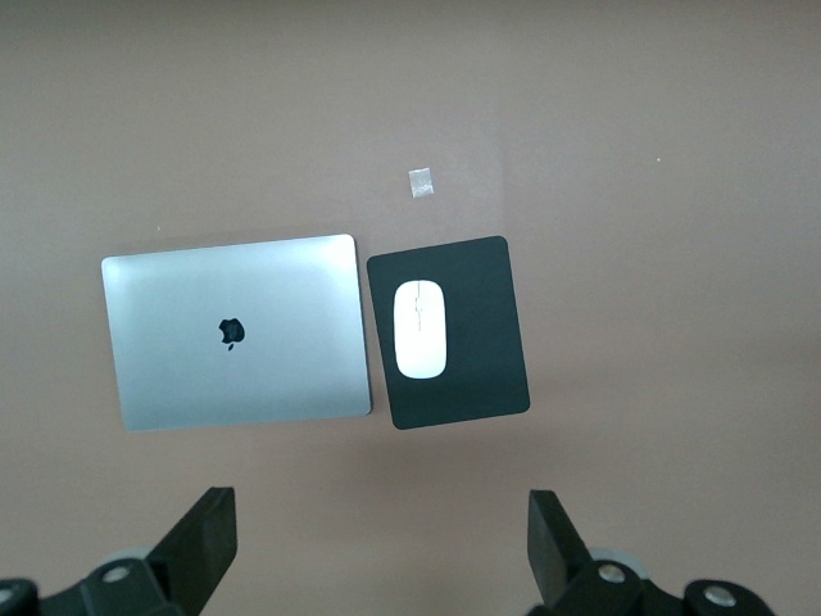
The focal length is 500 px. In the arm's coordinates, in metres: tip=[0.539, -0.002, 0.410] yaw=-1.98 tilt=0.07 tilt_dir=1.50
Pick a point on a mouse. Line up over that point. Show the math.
Mouse: at (420, 327)
Where the gripper would land: (429, 328)
Offset right in the image ~ -0.011 m
Offset up in the image ~ 0.001 m
Image right, in the arm's axes = (cos(yaw), sin(yaw)) = (cos(-1.98), sin(-1.98)) = (-0.398, -0.917)
Image up, in the arm's axes = (-sin(yaw), cos(yaw)) = (0.917, -0.398)
Move = offset right * image right + offset up * image up = -0.011 * (-0.398, -0.917) + 0.001 * (0.917, -0.398) = (0.005, 0.010) m
Target = tip + move = (0.539, -0.002) + (0.005, 0.010) = (0.544, 0.008) m
Length of the move = sqrt(0.005**2 + 0.010**2) = 0.011 m
Lined up before the move (within 0.02 m)? 0.011 < 0.02, so yes
